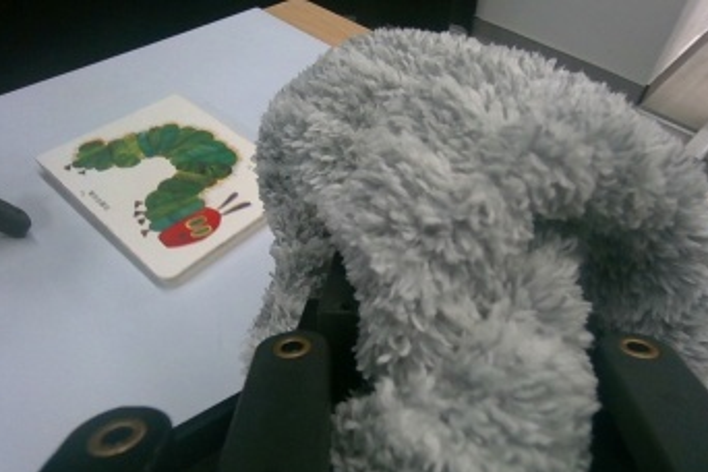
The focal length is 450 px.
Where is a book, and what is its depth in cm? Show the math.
Pixel: (154, 174)
Opposite edges: (99, 227), (231, 130)
Span in pixels = √((231 − 99)² + (227 − 130)²) = 164 px
True span ≈ 13.0 cm
Depth = focal length × true span ÷ span in pixels = 450 × 13.0 ÷ 164 = 35.7 cm
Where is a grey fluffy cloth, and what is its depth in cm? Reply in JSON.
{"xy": [508, 201], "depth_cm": 7.1}
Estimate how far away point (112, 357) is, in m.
0.265
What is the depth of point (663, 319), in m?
0.090
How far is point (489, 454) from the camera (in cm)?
6.2
